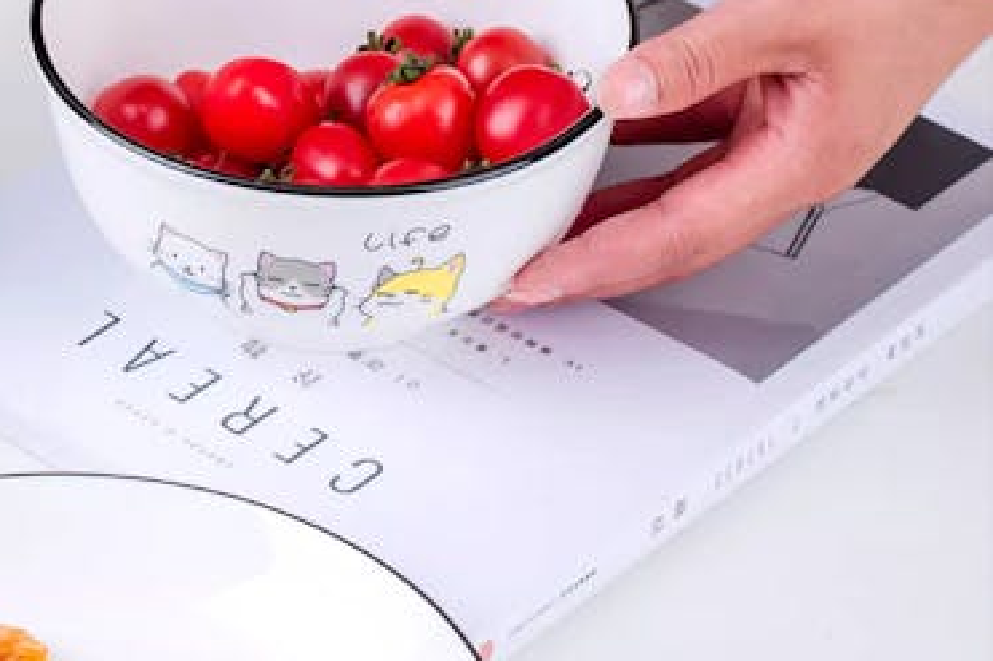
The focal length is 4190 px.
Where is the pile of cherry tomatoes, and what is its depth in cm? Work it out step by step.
Position in the image: (359, 111)
Edges: (103, 121), (579, 95)
Size in the image = sqrt((579 - 103)**2 + (121 - 95)**2) = 477 px
Real size ~ 11.6 cm
Distance = focal length * real size / size in the image = 4190 * 11.6 / 477 = 101.9 cm
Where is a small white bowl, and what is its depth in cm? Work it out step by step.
Position in the image: (311, 17)
Edges: (44, 76), (600, 113)
Size in the image = sqrt((600 - 44)**2 + (113 - 76)**2) = 557 px
Real size ~ 13.9 cm
Distance = focal length * real size / size in the image = 4190 * 13.9 / 557 = 104.6 cm
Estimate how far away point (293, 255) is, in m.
0.965
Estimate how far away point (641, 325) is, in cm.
102.3
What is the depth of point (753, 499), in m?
0.984
